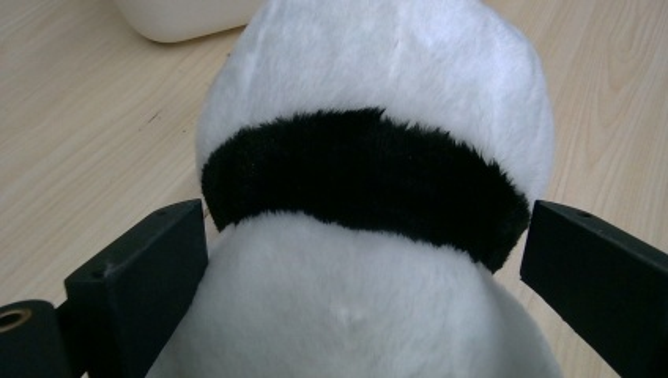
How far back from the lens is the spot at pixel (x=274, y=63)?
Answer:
0.112 meters
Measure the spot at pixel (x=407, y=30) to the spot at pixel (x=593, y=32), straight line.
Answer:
0.300 meters
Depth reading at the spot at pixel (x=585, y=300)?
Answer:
0.077 meters
